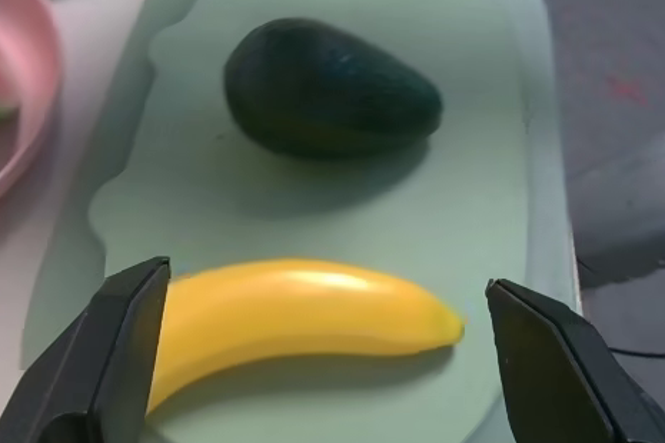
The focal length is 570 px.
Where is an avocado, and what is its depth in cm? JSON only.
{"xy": [312, 92], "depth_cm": 21.5}
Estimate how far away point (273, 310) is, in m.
0.19
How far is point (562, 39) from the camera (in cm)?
113.2
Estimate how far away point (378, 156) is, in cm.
25.7
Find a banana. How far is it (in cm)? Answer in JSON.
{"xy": [263, 309], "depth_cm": 19.0}
